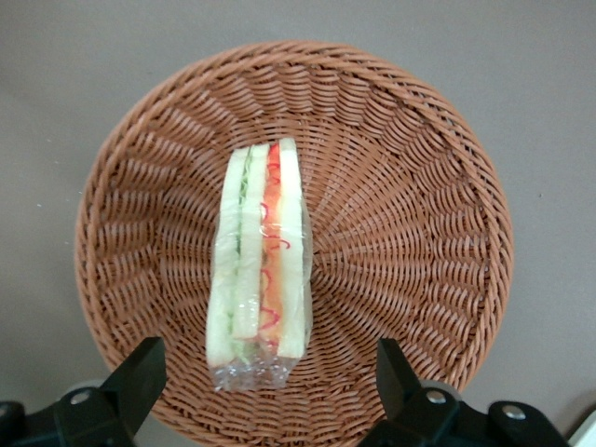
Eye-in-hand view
sensor-to-spot at pixel [339, 417] distance - 11 inches
dist the spot at pixel [514, 122] to the spot at pixel [479, 124] - 1 inch
distance between the spot at pixel [546, 107] and the spot at pixel [339, 417] - 11 inches
the spot at pixel [239, 67] depth - 9 inches
the spot at pixel [156, 55] range from camera - 11 inches
the spot at pixel [479, 124] depth value - 11 inches
